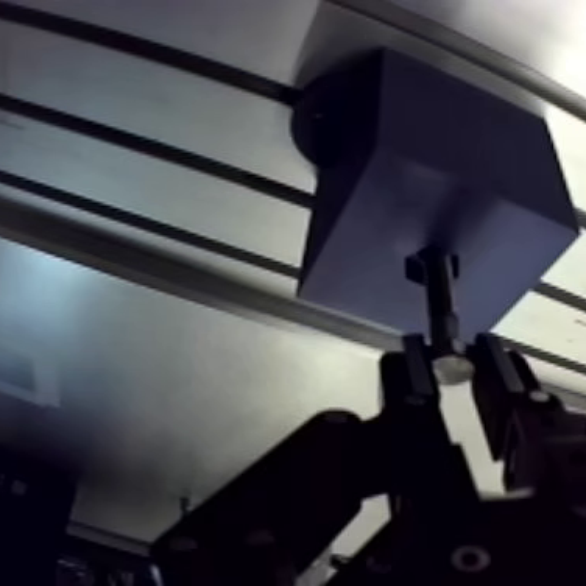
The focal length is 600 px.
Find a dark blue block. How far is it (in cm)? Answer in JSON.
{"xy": [440, 175], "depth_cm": 17.4}
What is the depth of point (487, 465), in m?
0.451
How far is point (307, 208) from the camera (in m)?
0.280
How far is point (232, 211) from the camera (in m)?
0.284
